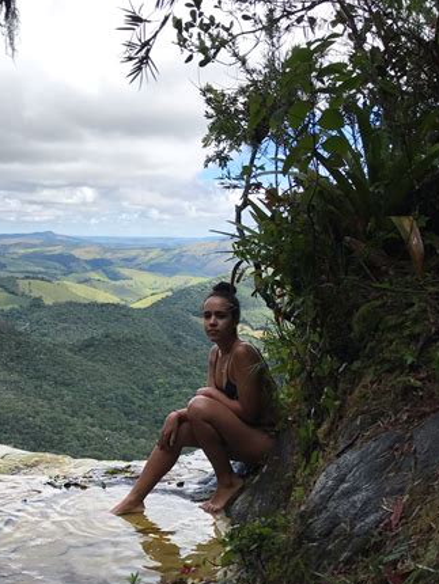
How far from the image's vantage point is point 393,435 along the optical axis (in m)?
2.65

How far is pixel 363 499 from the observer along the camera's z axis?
7.81 feet

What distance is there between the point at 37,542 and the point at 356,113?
374 centimetres

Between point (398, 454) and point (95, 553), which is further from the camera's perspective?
point (95, 553)

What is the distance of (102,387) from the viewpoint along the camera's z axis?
211ft

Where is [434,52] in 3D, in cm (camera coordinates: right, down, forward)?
(131, -146, 412)

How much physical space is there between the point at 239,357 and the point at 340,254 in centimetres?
145

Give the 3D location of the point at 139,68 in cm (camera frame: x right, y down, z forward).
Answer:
(-53, -146, 431)

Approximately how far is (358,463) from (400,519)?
0.55 metres

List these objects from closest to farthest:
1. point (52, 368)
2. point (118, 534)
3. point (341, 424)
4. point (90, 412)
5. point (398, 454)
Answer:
point (398, 454) < point (341, 424) < point (118, 534) < point (90, 412) < point (52, 368)

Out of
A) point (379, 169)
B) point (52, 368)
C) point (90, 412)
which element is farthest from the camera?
point (52, 368)

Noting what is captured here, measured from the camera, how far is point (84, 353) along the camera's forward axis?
251 feet

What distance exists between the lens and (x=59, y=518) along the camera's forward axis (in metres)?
5.30

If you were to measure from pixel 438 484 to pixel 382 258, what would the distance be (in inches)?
73.5

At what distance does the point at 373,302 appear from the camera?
11.7ft

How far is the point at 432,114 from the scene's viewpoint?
3.90 meters

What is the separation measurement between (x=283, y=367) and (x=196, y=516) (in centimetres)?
175

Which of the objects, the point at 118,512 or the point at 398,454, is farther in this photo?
the point at 118,512

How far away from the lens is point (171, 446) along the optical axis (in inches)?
215

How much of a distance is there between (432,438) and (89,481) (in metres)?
5.08

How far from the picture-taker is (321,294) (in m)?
3.91

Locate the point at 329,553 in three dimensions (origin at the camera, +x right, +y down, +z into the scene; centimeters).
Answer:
(39, 94, 227)

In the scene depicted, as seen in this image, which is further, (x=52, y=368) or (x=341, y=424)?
(x=52, y=368)
